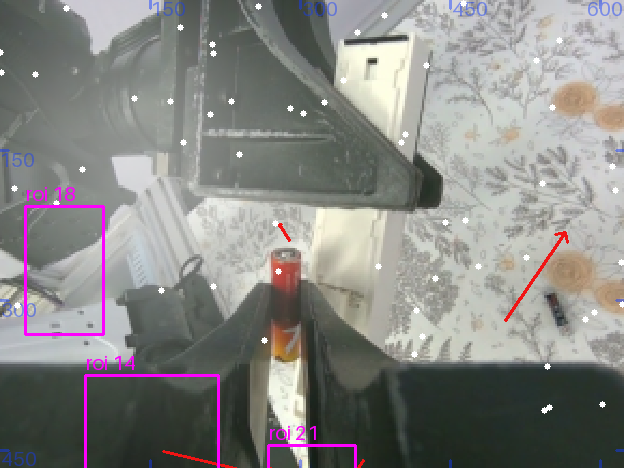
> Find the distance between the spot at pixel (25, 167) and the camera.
Looks like 23cm.
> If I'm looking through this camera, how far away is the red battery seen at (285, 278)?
Close to 14cm.
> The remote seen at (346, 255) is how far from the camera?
I'd estimate 16cm.
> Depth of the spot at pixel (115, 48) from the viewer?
The spot at pixel (115, 48) sits about 21cm away.
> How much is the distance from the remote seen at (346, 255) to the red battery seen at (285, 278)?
That's roughly 3cm.
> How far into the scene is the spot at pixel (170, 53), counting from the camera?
Maybe 16cm.
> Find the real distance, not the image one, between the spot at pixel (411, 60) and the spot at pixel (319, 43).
About 6cm.
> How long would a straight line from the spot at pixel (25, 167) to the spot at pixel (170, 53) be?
I get 13cm.
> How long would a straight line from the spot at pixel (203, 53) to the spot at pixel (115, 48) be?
It comes to 8cm.
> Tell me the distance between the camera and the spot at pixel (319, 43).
That's 19cm.
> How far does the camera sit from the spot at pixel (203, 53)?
About 15cm from the camera.
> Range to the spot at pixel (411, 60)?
Approximately 14cm.
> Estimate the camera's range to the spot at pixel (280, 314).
Depth: 14cm.
